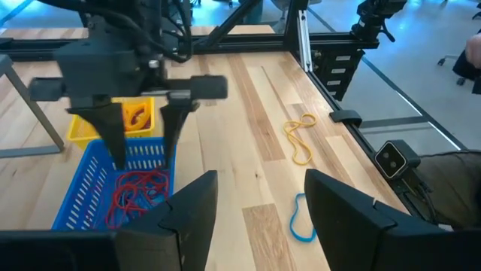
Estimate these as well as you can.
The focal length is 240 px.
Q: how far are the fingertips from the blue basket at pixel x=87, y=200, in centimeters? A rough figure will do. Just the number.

27

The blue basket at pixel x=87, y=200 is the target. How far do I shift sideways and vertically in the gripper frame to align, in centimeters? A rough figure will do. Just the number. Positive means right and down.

-20, 11

